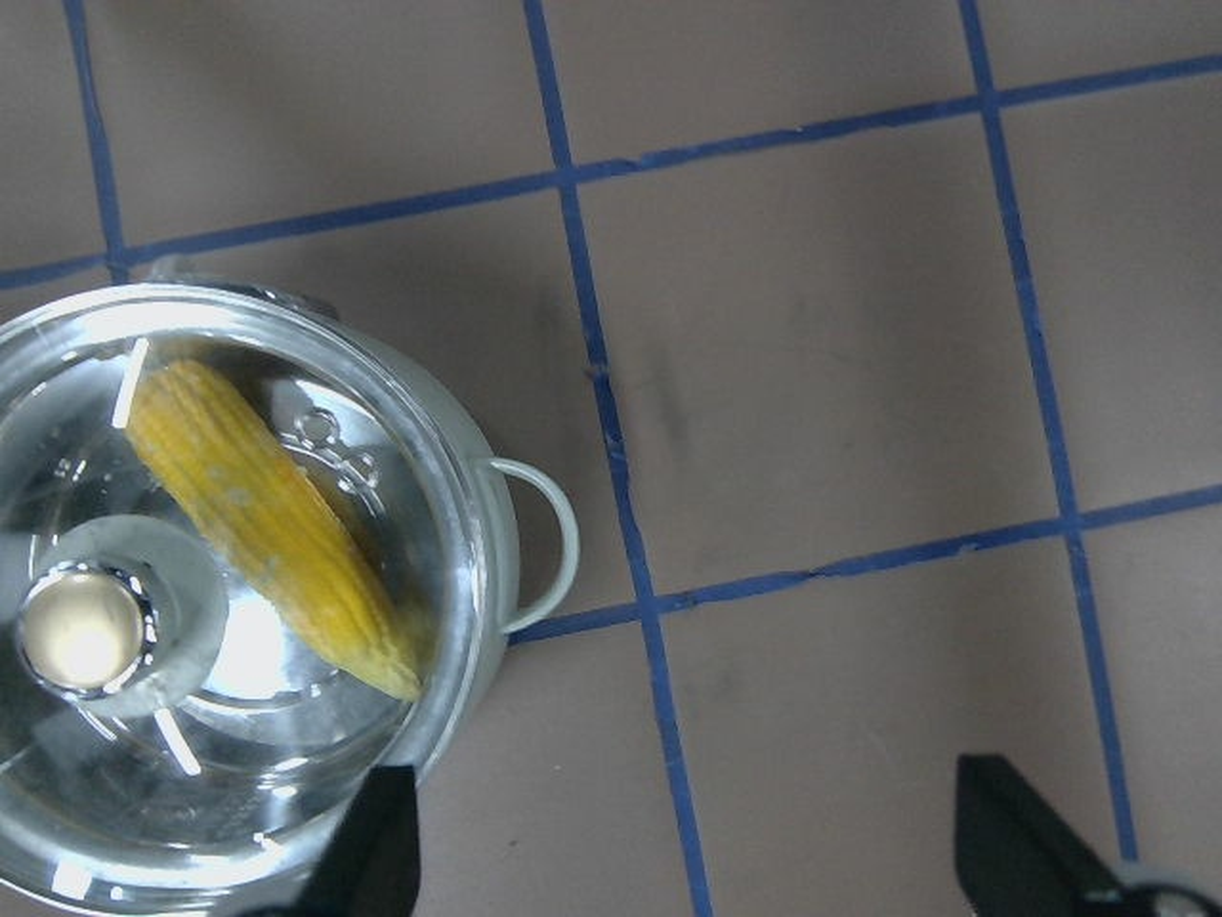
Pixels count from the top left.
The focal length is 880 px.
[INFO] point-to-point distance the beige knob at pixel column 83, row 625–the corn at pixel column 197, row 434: 11.8cm
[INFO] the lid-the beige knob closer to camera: The beige knob
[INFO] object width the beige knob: 3.7cm
